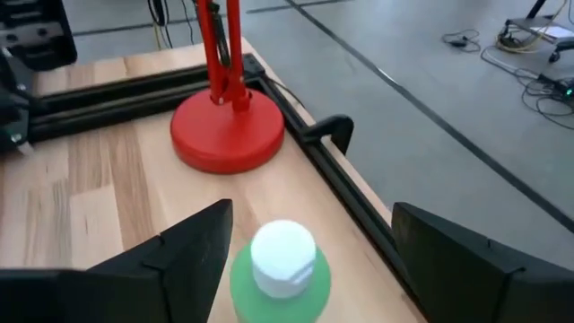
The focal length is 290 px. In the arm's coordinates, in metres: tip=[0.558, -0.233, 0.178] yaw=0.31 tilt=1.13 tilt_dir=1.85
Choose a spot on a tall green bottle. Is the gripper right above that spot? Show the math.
Tall green bottle: pixel (280, 268)
Spot straight below the gripper: (309, 240)
Offset right in the picture ≈ -0.012 m
Offset up in the picture ≈ -0.012 m
Picture right, in the arm's axes = (cos(yaw), sin(yaw)) = (cos(0.31), sin(0.31)) = (0.952, 0.305)
Picture up, in the arm's axes = (-sin(yaw), cos(yaw)) = (-0.305, 0.952)
Move = offset right * picture right + offset up * picture up = -0.012 * (0.952, 0.305) + (-0.012) * (-0.305, 0.952) = (-0.008, -0.015) m
Target = tip + move = (0.558, -0.233) + (-0.008, -0.015) = (0.550, -0.248) m
Length of the move = sqrt((-0.008)^2 + (-0.015)^2) = 0.017 m
Lined up (within 0.02 m)? 0.017 < 0.02, so yes
